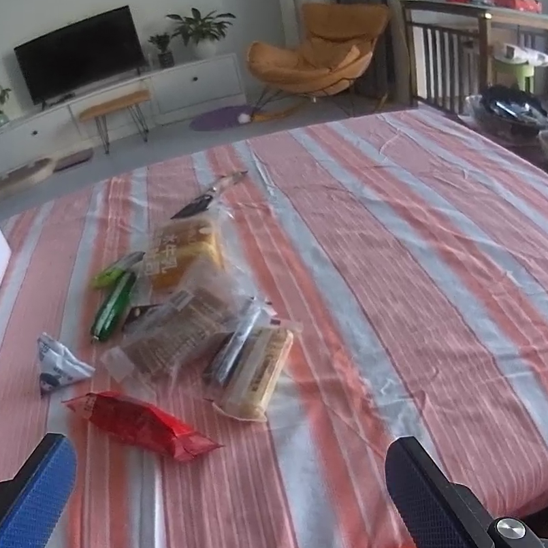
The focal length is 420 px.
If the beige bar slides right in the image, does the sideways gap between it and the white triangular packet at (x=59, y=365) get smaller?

no

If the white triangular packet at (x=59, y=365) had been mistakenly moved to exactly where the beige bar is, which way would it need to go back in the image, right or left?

left

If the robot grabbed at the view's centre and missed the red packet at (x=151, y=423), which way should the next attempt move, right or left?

left

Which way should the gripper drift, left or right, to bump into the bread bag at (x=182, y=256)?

left

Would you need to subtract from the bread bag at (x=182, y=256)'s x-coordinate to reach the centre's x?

no

